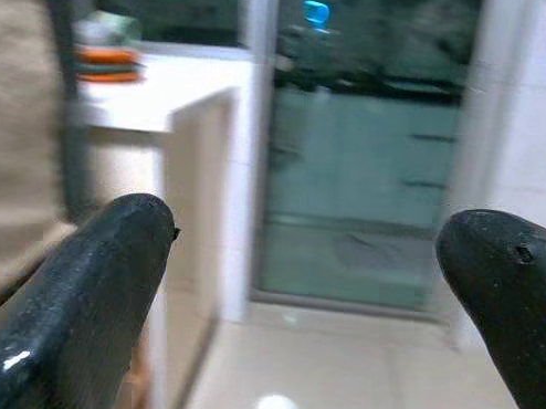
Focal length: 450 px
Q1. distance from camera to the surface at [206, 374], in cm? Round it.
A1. 114 centimetres or so.

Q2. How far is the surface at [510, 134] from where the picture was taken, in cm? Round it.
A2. Roughly 94 centimetres.

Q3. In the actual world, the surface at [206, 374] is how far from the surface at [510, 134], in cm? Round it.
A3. Straight line: 91 centimetres.

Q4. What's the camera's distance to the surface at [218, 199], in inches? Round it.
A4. The surface at [218, 199] sits about 44 inches away.

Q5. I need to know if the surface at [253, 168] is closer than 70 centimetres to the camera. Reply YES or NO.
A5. NO

